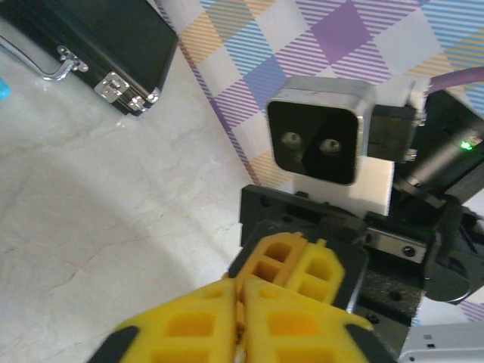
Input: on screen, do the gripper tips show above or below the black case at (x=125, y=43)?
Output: In the shot, the gripper tips are below the black case at (x=125, y=43).
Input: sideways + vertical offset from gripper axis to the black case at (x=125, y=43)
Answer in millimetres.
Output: The alignment correction needed for the black case at (x=125, y=43) in the gripper frame is 143 millimetres to the left and 67 millimetres up.
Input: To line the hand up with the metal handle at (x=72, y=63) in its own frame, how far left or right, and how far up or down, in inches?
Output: It's 7.5 inches to the left and 1.8 inches up in the gripper's frame.
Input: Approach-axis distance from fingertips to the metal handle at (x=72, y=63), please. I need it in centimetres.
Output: I'd say 30.0 centimetres.
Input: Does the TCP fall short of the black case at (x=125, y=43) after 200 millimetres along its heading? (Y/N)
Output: Y.
